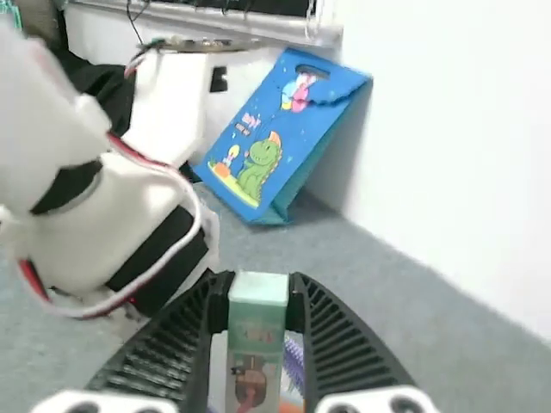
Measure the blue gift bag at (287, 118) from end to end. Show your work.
True size ~ 28.4 cm
Endpoints: (233, 209), (323, 59)
Size in pixels = sqrt((323 - 233)**2 + (209 - 59)**2) = 175 px
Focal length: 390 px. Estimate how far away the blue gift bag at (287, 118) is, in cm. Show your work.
Depth = focal length * true size / size in pixels = 390 * 28.4 / 175 = 63.3 cm
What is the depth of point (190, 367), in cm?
8.4
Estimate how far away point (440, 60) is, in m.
0.480
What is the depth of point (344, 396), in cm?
7.3
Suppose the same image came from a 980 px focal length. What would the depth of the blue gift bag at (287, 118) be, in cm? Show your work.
Depth = focal length * true size / size in pixels = 980 * 28.4 / 175 = 159.0 cm
